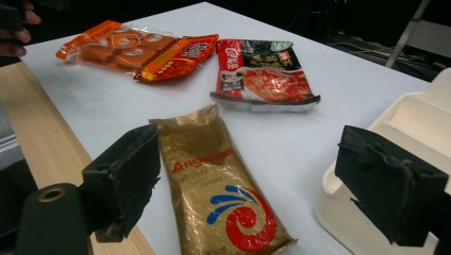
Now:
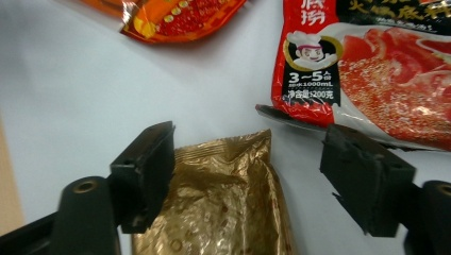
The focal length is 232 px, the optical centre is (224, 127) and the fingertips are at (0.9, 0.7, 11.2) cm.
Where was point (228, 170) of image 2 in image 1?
[200, 124]
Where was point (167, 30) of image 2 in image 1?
[160, 76]
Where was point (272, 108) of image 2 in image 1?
[217, 93]
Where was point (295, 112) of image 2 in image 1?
[226, 94]
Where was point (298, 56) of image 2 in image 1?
[226, 78]
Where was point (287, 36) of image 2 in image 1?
[221, 72]
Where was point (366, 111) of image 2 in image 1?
[254, 91]
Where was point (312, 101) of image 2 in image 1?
[232, 90]
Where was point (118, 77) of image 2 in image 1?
[134, 99]
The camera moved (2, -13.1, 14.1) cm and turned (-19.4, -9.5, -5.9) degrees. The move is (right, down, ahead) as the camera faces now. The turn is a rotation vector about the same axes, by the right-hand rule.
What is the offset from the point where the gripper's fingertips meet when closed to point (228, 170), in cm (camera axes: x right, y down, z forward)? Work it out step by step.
In image 1: (200, 124)
Lens distortion: small
Without the rotation = (200, 124) rotated by (19.4, 9.5, 5.9) degrees = (243, 41)
Shift in y = 41 − 170 = -129 px
Pixels from centre = 41 − 127 = -86 px
Depth = (focal length × move down − pixels from centre × move ahead) / shift = (232 × (-13.1) − (-86) × 14.1) / (-129) = (-3039.2 − (-1212.6)) / (-129) = -1826.6 / (-129) = 14.2 cm
Right of the camera = (x − centre x) × depth / focal length = (228 − 224) × 14.2 / 232 = 0.2 cm
Down from the camera = (y − centre y) × depth / focal length = (170 − 127) × 14.2 / 232 = 2.6 cm
Offset = (right, down, depth) − fingertips = (0.2, 2.6, 14.2) − (0.9, 0.7, 11.2) = (-0.7, 1.9, 3.0) cm
Between the fingers? no
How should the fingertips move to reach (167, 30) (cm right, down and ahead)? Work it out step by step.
In image 1: (160, 76)
Lens distortion: small
Without the rotation = (160, 76) rotated by (19.4, 9.5, 5.9) degrees = (204, -19)
Shift in y = -19 − 30 = -49 px
Pixels from centre = -19 − 127 = -146 px
Depth = (focal length × move down − pixels from centre × move ahead) / shift = (232 × (-13.1) − (-146) × 14.1) / (-49) = (-3039.2 − (-2058.6)) / (-49) = -980.6 / (-49) = 20.0 cm
Right of the camera = (x − centre x) × depth / focal length = (167 − 224) × 20.0 / 232 = -4.9 cm
Down from the camera = (y − centre y) × depth / focal length = (30 − 127) × 20.0 / 232 = -8.4 cm
Offset = (right, down, depth) − fingertips = (-4.9, -8.4, 20.0) − (0.9, 0.7, 11.2) = (-5.8, -9.1, 8.8) cm
Between the fingers? no
